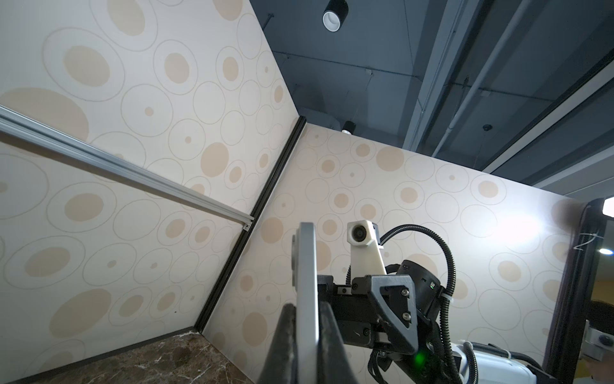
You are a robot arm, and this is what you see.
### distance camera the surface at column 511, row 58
About 204.4 centimetres from the camera.

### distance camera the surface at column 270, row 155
About 90.4 centimetres from the camera.

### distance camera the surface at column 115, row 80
About 40.3 centimetres from the camera.

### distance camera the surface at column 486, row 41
About 204.8 centimetres from the camera.

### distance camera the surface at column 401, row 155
About 84.0 centimetres from the camera.

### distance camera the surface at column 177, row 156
About 55.9 centimetres from the camera.

